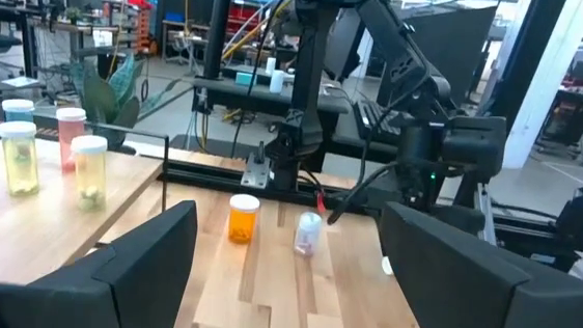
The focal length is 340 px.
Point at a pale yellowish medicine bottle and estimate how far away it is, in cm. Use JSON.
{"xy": [87, 144], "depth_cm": 27.2}
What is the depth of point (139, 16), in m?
4.442
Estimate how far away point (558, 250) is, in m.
0.640
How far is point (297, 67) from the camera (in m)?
0.600
